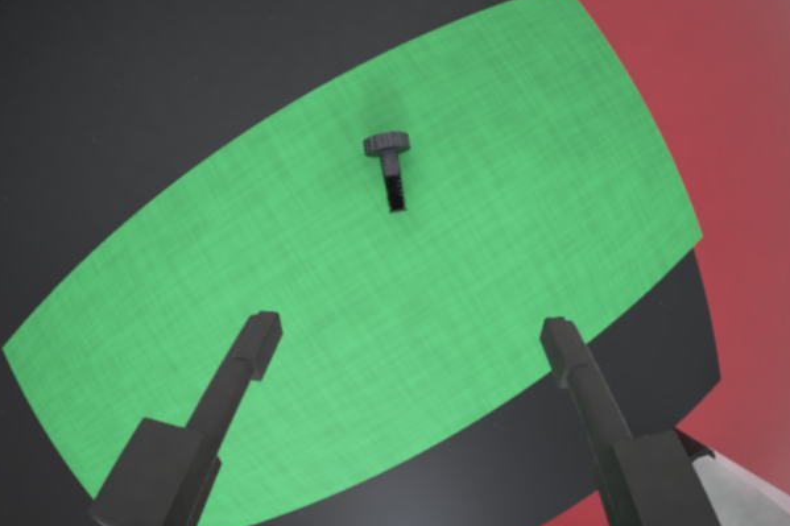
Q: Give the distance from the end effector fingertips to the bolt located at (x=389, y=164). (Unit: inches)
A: 4.4 in, roughly.
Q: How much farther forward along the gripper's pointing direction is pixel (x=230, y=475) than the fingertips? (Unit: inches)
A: Pixel (x=230, y=475) is 0.5 in ahead.
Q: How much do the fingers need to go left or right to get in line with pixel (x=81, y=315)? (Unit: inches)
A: About 10.5 in to the left.
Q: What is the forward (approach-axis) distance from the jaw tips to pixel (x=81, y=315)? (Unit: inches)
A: Close to 1.9 in.
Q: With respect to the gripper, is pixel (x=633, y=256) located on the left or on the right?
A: Going by the photo, right.
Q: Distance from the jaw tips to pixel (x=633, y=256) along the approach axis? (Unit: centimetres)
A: 12.0 cm forward.
